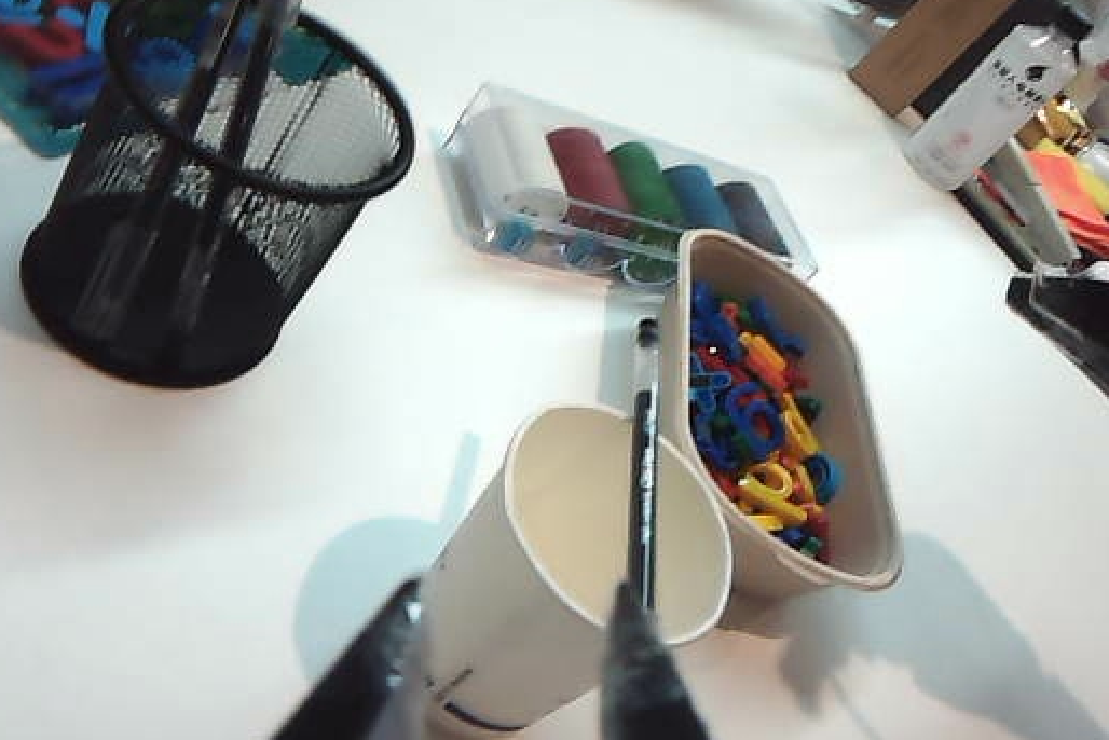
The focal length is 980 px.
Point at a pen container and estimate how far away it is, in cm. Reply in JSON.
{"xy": [193, 225], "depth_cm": 27.4}
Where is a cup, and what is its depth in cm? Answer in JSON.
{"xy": [518, 587], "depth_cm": 24.2}
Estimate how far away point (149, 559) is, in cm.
27.1
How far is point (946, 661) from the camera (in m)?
0.445
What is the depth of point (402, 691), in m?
0.083
